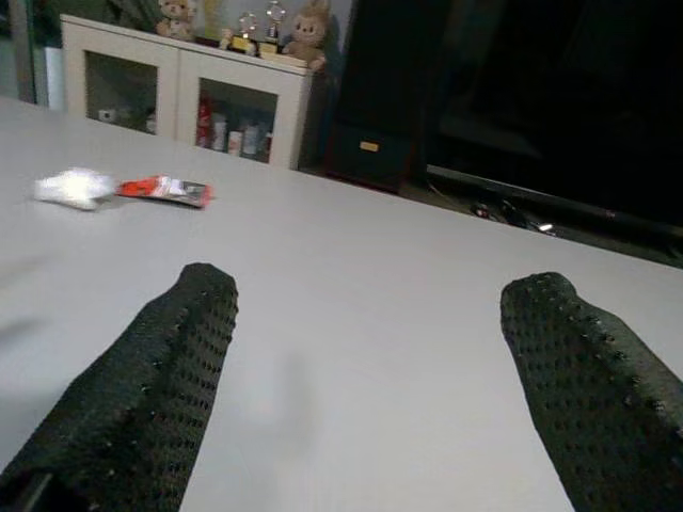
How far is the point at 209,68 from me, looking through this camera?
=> 114.9 centimetres.
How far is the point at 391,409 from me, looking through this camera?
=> 28.3 centimetres.
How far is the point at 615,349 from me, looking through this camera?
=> 6.9 centimetres.
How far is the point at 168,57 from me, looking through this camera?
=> 116.1 centimetres.
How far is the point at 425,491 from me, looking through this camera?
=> 23.1 centimetres.
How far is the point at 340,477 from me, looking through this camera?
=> 22.9 centimetres.
